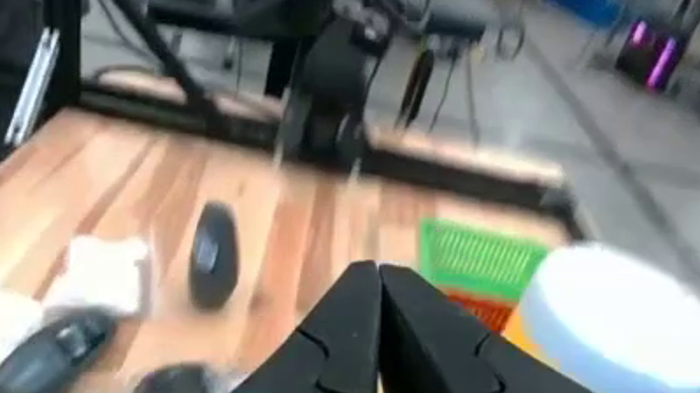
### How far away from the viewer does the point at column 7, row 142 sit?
Estimated at 66.5 centimetres.

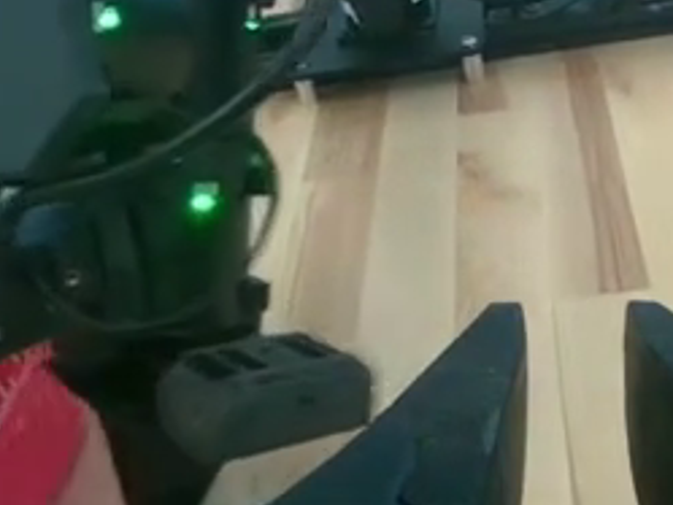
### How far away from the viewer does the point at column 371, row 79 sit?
Estimated at 55.0 centimetres.

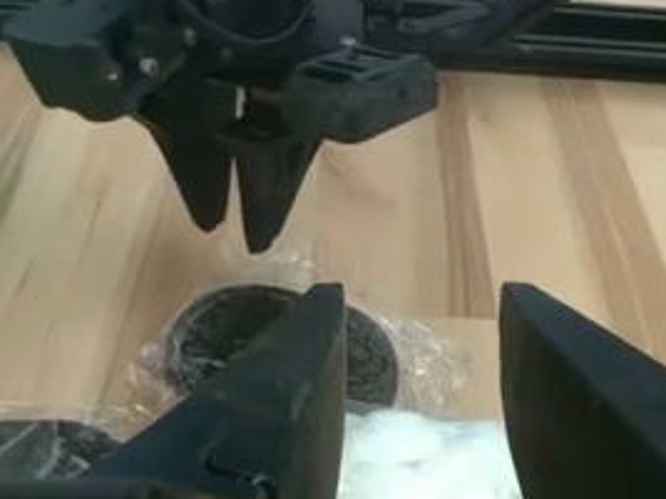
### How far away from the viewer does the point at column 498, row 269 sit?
Estimated at 38.9 centimetres.

